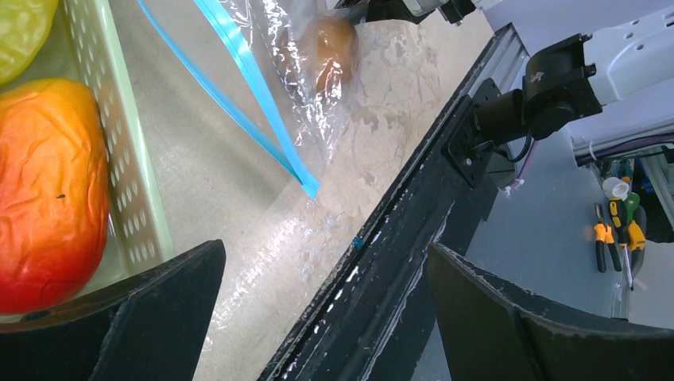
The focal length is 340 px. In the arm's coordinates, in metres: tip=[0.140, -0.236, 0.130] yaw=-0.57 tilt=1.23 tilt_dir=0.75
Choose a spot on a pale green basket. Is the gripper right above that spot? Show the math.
Pale green basket: pixel (83, 36)
Where the gripper would land: (230, 268)
Gap right in the picture ≈ -0.107 m
Gap up in the picture ≈ 0.110 m
Picture right, in the arm's axes = (cos(yaw), sin(yaw)) = (cos(-0.57), sin(-0.57)) = (0.842, -0.540)
Picture up, in the arm's axes = (-sin(yaw), cos(yaw)) = (0.540, 0.842)
Move = gap right × picture right + gap up × picture up = -0.107 × (0.842, -0.540) + 0.110 × (0.540, 0.842) = (-0.031, 0.150) m
Target = tip + move = (0.140, -0.236) + (-0.031, 0.150) = (0.109, -0.086) m
Distance to move = √((-0.031)² + 0.150²) = 0.153 m
Lined up (within 0.02 m)? 0.153 ≥ 0.02, so no
